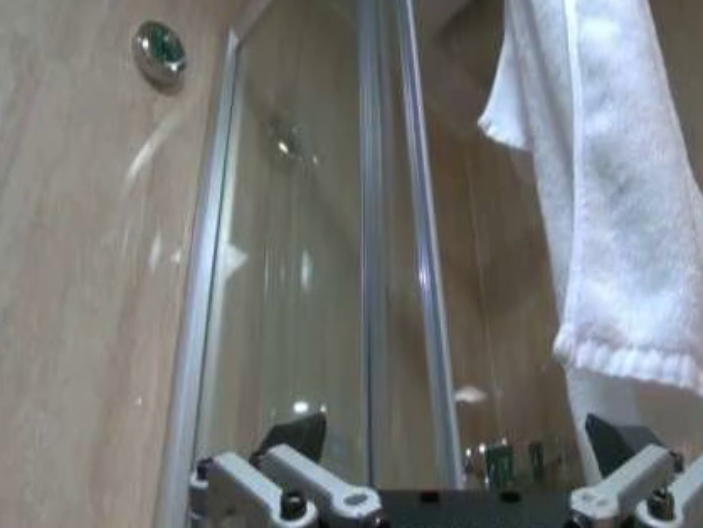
Distance of the hanging white terry towel located at x=624, y=174 from the lens? Tell me briefly.
About 0.344 meters.
What's the depth of pixel x=4, y=69 in this frame? Tell me briefly.
Around 0.848 meters.
Which is farther out, pixel x=4, y=478 or pixel x=142, y=253? Answer in a sentence.
Pixel x=142, y=253 is more distant.
Tell me the distance from the viewpoint to pixel x=461, y=194. Answer in a sentence.
The camera is 1.698 meters from pixel x=461, y=194.
Need depth of pixel x=58, y=244 from the camera. Answer in a sentence.
I'd estimate 0.815 meters.
Roughly how much farther back than pixel x=36, y=300 is pixel x=517, y=432? Tell me briefly.
Looks like 0.603 meters.
How far do you reckon the hanging white terry towel located at x=624, y=174 is from pixel x=461, y=194? Tell me briefly.
Roughly 1.369 meters.
